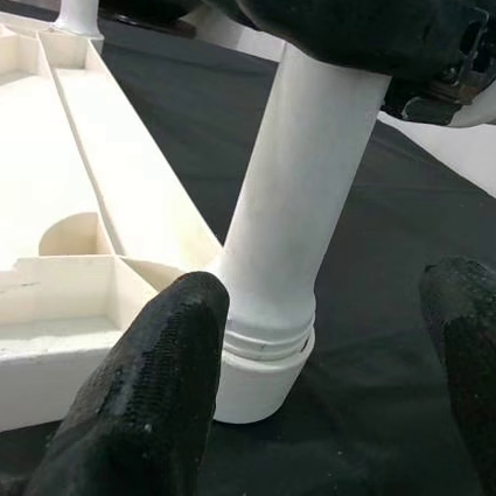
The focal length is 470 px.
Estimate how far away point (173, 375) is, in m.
0.067
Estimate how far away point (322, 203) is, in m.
0.168
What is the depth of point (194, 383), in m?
0.072
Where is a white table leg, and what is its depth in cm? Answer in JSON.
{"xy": [322, 106], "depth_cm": 15.0}
